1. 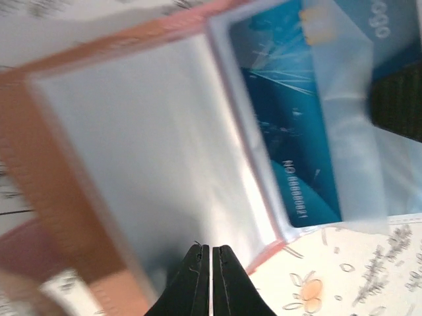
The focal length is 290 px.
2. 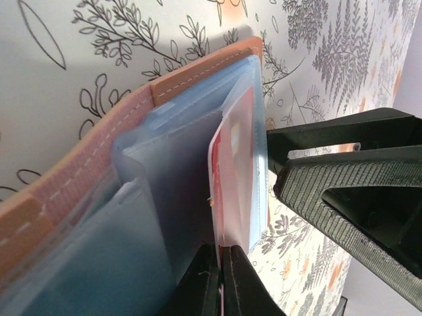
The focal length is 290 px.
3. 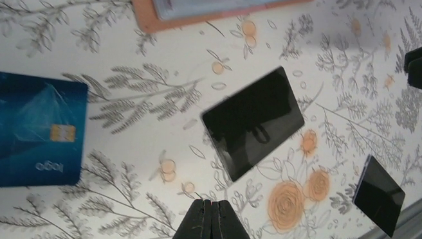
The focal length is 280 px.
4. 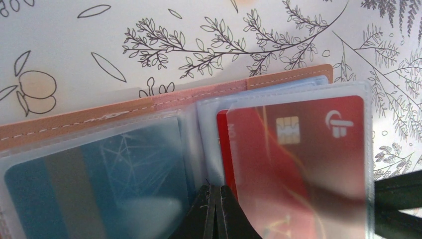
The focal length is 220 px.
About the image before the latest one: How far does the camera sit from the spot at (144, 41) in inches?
6.5
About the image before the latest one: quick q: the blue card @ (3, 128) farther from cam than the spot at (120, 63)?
no
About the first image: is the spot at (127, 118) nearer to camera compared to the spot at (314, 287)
yes
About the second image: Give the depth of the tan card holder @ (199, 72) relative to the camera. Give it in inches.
3.7
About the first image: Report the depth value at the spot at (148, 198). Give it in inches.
3.9
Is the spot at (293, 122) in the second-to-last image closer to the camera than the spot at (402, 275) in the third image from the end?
no
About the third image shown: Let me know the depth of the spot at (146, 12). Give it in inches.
6.3
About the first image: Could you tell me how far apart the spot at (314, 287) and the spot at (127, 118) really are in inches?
4.9
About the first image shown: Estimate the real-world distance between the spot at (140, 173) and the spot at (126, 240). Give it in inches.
1.0
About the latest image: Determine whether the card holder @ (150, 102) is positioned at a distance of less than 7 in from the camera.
yes
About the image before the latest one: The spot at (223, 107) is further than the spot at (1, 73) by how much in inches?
2.5
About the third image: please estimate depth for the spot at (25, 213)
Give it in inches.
5.2
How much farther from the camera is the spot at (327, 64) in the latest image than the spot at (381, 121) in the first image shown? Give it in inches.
1.2
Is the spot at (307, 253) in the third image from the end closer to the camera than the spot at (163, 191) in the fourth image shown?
no
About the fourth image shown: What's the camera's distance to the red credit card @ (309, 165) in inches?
3.4
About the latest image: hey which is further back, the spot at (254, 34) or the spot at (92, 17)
spot at (254, 34)
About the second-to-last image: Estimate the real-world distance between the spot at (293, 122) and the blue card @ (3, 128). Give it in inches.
7.5
